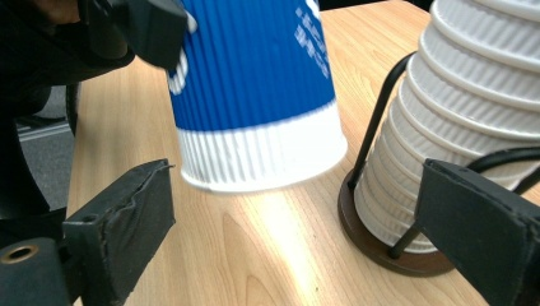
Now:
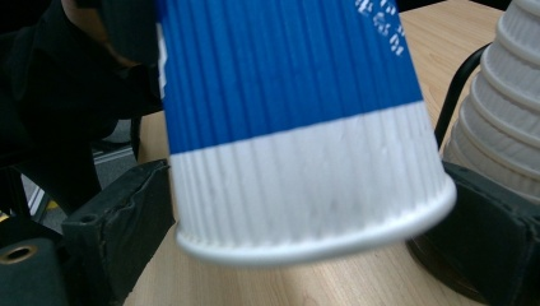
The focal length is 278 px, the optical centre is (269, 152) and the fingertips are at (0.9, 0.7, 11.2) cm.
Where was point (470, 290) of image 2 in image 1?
[389, 263]
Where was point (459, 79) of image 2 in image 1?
[390, 80]
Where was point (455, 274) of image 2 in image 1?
[378, 250]
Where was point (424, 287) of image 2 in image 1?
[353, 262]
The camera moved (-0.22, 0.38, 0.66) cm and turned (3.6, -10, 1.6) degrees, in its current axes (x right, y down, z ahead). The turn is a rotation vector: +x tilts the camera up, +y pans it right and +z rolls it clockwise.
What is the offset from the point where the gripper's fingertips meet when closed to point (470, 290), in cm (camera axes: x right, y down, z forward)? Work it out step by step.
In image 1: (389, 263)
Lens distortion: small
With the camera's turn undone = (389, 263) rotated by (-3.6, 10, -1.6) degrees = (461, 292)
Shift in x = 461 - 470 = -9 px, too small to triangulate
Depth by eye ~ 16.9 cm
Right of the camera ~ 12.4 cm
Down from the camera ~ 8.4 cm
From the fingertips = (right, down, depth) - fingertips = (12.4, 8.4, 16.9) - (0.9, 0.7, 11.2) = (11.5, 7.7, 5.7) cm
Would closing now pinch that exact spot? no
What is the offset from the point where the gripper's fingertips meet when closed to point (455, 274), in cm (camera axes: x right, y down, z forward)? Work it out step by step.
In image 1: (378, 250)
Lens distortion: small
With the camera's turn undone = (378, 250) rotated by (-3.6, 10, -1.6) degrees = (446, 276)
Shift in x = 446 - 455 = -9 px, too small to triangulate
Depth by eye ~ 17.5 cm
Right of the camera ~ 11.9 cm
Down from the camera ~ 7.8 cm
From the fingertips = (right, down, depth) - fingertips = (11.9, 7.8, 17.5) - (0.9, 0.7, 11.2) = (11.0, 7.1, 6.3) cm
Would closing now pinch that exact spot? no
